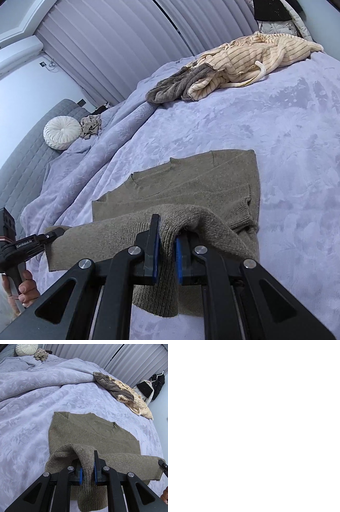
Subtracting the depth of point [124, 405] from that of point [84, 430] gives -27cm.
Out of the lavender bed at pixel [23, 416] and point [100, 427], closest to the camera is the lavender bed at pixel [23, 416].
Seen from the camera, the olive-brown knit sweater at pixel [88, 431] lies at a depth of 28cm.
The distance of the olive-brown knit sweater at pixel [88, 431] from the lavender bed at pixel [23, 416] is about 24cm.
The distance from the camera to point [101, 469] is 7cm.
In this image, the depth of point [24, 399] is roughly 23cm.
